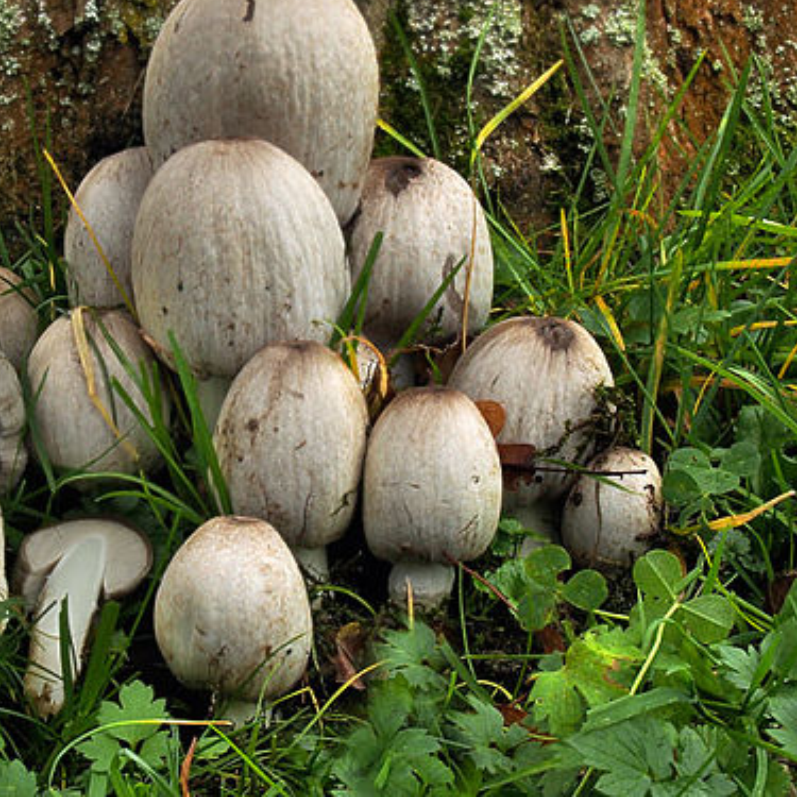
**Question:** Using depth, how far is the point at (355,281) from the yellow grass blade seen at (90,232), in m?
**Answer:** Roughly 0.08 meters.

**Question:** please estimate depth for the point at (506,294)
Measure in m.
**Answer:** 0.57 meters from the camera.

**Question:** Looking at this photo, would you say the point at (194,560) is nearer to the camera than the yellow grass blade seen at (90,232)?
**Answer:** Yes

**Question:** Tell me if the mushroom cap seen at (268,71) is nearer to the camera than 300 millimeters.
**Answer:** No

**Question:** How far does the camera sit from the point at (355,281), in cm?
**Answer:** Roughly 52 centimeters from the viewpoint.

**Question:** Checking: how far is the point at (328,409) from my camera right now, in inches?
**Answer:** 19 inches from the camera.

